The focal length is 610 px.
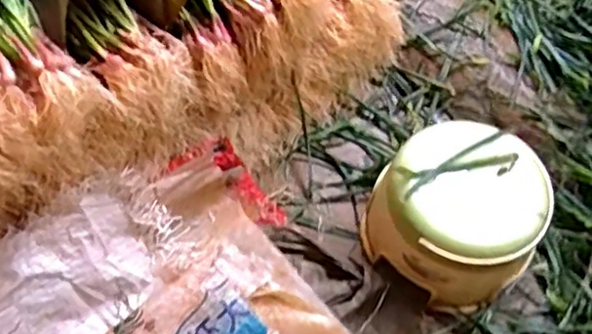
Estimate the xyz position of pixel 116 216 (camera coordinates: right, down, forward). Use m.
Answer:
(-0.276, 0.076, 0.941)

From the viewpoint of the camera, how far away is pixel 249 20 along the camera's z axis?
3.248ft

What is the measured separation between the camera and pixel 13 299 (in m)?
0.87

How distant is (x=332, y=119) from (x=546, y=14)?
1.798ft

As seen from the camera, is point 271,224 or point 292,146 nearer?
point 271,224

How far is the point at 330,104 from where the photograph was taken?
122.7cm

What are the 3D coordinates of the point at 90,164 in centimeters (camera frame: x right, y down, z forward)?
(-29.9, -0.4, 88.9)

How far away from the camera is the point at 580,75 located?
3.981ft

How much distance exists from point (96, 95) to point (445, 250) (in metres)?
0.54

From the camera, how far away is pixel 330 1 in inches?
43.95

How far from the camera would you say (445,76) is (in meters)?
1.27

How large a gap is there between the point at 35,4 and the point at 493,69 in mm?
868

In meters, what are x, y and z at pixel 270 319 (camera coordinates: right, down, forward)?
(-0.040, 0.238, 0.959)

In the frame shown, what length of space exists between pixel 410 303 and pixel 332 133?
1.162ft

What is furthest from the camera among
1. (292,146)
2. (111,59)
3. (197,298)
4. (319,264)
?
(292,146)

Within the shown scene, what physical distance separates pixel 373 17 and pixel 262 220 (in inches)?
17.59

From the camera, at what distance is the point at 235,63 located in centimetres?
99.0

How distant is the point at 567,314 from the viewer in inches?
41.09

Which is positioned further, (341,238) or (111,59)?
(341,238)

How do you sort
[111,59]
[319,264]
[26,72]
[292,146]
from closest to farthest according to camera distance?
[26,72]
[111,59]
[319,264]
[292,146]

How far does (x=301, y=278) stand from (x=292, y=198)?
0.557 ft

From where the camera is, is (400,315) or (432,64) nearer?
(400,315)

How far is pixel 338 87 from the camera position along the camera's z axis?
1223mm
